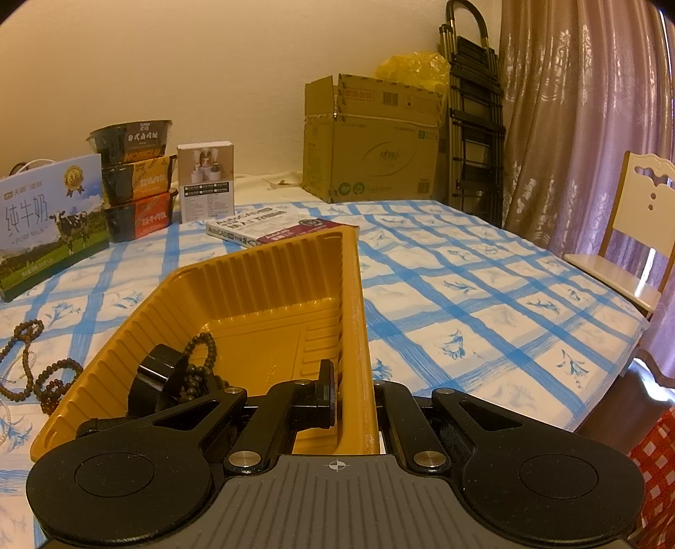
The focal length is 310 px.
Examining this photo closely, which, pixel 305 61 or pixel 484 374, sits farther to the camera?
pixel 305 61

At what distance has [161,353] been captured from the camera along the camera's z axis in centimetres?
18.9

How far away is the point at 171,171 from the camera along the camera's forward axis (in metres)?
0.624

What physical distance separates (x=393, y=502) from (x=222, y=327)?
31.1 cm

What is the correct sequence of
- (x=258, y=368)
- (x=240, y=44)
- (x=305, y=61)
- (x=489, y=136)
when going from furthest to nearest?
1. (x=489, y=136)
2. (x=305, y=61)
3. (x=240, y=44)
4. (x=258, y=368)

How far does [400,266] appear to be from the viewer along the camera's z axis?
51.6cm

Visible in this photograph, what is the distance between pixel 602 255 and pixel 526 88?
3.388ft

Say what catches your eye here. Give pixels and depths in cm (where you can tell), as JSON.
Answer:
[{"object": "cardboard box", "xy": [371, 144], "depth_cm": 88.3}, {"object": "book", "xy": [270, 226], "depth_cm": 60.1}, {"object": "white chair", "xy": [633, 237]}, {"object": "black bead string", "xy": [203, 355]}, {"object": "yellow ribbed tray", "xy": [253, 283], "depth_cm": 32.9}, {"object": "blue-checked cloth", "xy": [464, 296], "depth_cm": 44.1}]

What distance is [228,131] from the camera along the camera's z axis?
113.3cm

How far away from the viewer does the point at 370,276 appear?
1.563 feet

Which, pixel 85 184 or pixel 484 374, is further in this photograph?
pixel 85 184

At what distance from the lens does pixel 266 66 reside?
3.474 feet

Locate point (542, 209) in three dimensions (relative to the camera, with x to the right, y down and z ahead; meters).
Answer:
(1.133, -0.454, 1.437)

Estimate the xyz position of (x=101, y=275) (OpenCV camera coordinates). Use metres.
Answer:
(-0.390, -0.026, 0.417)

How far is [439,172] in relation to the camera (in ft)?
4.739

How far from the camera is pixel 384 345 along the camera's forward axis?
327mm

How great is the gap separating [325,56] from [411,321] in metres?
1.334

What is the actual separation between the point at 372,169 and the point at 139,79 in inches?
40.02
